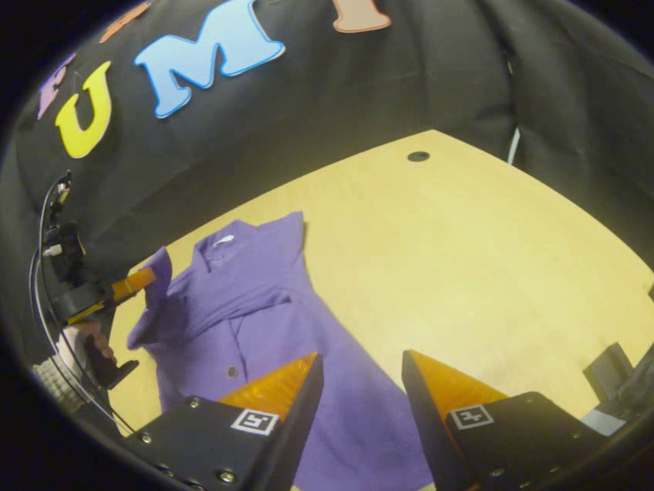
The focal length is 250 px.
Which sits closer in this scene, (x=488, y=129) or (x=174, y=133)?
(x=174, y=133)

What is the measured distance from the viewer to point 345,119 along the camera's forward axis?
53.9 cm

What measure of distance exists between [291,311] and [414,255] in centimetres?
18.9

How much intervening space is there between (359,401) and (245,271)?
280 mm

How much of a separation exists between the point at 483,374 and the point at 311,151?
24.25 inches

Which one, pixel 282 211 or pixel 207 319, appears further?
pixel 282 211

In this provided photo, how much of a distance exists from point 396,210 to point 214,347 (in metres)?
0.384

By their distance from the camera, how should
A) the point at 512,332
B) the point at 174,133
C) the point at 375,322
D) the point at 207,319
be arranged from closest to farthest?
the point at 512,332 < the point at 375,322 < the point at 207,319 < the point at 174,133

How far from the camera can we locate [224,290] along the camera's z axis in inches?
15.12

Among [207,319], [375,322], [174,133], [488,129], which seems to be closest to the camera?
[375,322]

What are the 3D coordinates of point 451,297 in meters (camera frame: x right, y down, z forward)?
(0.144, 0.070, 0.258)

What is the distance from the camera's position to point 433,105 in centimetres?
53.1

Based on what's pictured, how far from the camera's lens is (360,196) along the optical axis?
472mm

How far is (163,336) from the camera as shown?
13.18 inches

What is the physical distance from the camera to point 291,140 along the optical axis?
21.82 inches

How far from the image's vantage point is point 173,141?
478mm

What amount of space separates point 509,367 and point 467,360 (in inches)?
1.87

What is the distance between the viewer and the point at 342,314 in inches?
11.74

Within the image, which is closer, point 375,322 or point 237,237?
point 375,322

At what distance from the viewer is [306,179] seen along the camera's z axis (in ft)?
1.989

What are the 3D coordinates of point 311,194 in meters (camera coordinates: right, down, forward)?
(-0.037, -0.127, 0.540)

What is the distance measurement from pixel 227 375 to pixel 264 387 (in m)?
0.233

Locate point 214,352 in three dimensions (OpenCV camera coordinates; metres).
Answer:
(-0.170, 0.174, 0.304)
